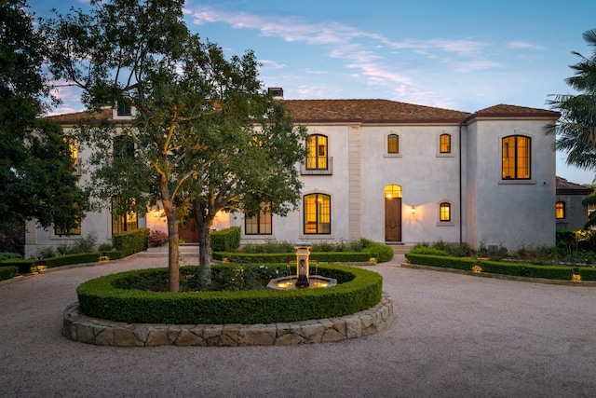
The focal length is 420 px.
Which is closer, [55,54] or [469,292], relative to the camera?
[55,54]

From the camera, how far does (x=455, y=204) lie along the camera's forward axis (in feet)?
68.7

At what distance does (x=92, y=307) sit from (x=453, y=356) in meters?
6.80

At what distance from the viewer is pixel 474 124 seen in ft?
64.7

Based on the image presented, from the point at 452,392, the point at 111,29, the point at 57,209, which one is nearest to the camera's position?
the point at 452,392

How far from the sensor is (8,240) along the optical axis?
2122 centimetres

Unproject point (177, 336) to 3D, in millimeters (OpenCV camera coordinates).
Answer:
(-2184, 2480, 7629)

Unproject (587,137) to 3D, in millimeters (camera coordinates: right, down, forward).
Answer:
(11821, -2513, 17219)

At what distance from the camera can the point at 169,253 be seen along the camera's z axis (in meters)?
9.80

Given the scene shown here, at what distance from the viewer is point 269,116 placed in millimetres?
11781

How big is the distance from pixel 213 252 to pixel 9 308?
26.0ft

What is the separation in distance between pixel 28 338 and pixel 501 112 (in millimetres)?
19497

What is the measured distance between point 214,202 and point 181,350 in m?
4.64

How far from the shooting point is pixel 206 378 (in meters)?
6.19

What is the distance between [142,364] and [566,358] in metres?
6.93

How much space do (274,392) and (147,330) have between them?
3.07 meters

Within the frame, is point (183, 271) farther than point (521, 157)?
No

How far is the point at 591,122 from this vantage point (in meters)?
17.3

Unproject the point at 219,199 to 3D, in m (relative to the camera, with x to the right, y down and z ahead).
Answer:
(-2.10, 0.02, 11.23)

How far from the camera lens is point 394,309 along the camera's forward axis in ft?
33.3

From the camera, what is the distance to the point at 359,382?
6.05 meters

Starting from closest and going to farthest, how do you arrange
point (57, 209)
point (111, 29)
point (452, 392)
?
point (452, 392), point (111, 29), point (57, 209)

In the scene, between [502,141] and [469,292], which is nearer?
[469,292]
